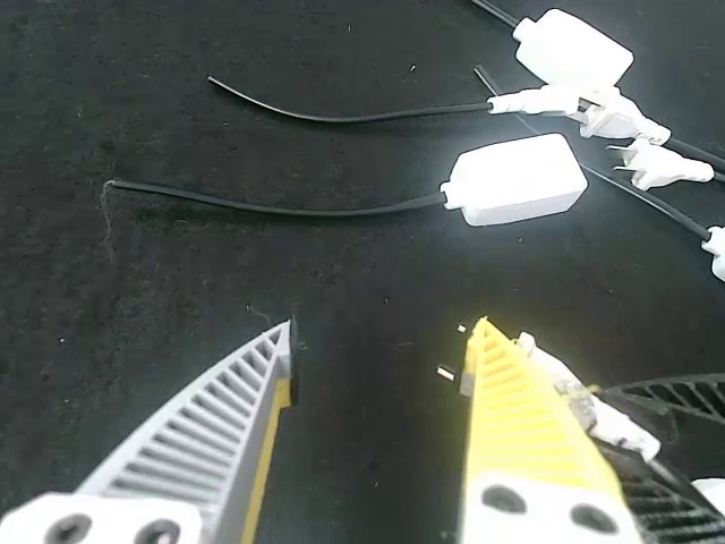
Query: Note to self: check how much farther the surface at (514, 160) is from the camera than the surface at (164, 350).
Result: approximately 1.3 inches
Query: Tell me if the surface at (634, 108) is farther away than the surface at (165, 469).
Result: yes
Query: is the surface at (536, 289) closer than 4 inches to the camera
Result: no
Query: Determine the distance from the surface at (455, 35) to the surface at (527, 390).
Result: approximately 8.5 inches
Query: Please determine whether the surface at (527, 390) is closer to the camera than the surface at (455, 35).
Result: yes
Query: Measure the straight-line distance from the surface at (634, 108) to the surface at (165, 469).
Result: approximately 9.5 inches
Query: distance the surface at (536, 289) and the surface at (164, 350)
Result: approximately 5.6 inches
